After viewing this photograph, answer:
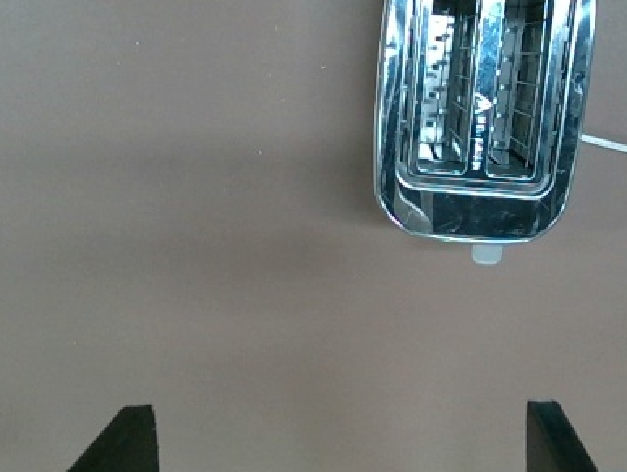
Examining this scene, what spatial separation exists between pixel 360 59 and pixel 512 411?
0.425m

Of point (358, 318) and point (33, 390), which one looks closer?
point (358, 318)

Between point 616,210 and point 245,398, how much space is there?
45.8 cm

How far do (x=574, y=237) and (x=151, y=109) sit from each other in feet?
1.523

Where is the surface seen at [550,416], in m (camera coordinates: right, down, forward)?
(0.051, 0.039, 0.134)

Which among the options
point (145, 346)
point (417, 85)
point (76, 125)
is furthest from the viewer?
point (145, 346)

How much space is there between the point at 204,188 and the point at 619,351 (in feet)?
1.595

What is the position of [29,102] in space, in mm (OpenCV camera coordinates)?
(-293, -139, 675)

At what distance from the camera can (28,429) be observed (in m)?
0.780

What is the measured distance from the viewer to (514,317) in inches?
26.59

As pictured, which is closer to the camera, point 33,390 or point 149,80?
point 149,80

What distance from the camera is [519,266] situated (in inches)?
25.98

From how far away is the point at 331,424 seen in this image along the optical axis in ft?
2.407

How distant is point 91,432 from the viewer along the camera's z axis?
77.0 centimetres

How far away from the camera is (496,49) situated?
1.436ft

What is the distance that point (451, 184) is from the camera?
0.466 meters

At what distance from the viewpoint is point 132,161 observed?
2.226 ft

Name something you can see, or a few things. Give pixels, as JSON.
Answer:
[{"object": "toaster", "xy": [491, 135]}]
